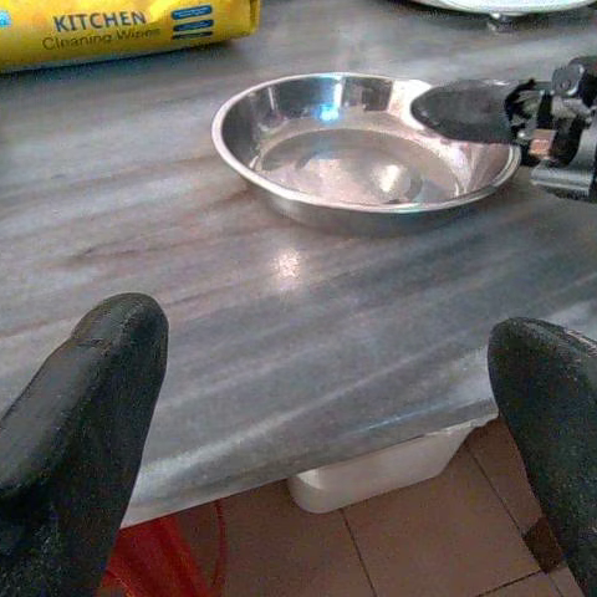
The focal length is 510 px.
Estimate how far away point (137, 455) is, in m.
0.086
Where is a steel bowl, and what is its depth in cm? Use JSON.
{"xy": [332, 143], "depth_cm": 29.3}
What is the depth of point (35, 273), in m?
0.208
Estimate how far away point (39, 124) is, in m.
0.306
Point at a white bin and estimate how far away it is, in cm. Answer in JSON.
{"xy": [321, 490], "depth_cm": 74.8}
